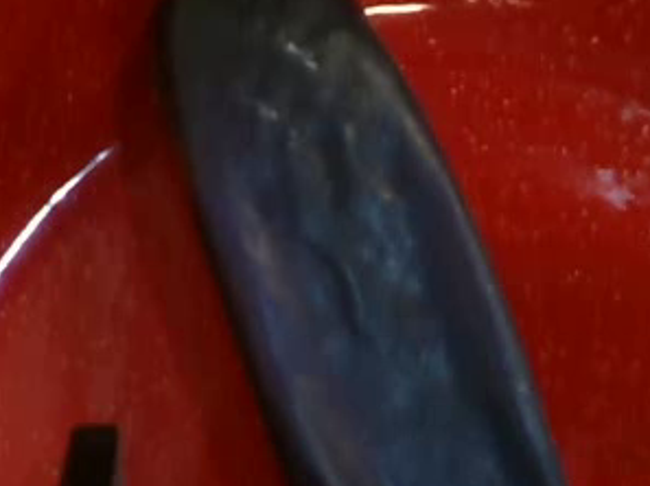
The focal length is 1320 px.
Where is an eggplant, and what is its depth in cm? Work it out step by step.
Location: (397, 388)
Endpoints: (250, 358), (492, 274)
Size in pixels = √((492 - 250)² + (358 - 274)²) = 256 px
True size ≈ 3.7 cm
Distance from the camera = focal length × true size / size in pixels = 1320 × 3.7 / 256 = 19.1 cm
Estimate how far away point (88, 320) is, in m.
0.232
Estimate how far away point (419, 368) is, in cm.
18.8
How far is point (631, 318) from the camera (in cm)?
22.7
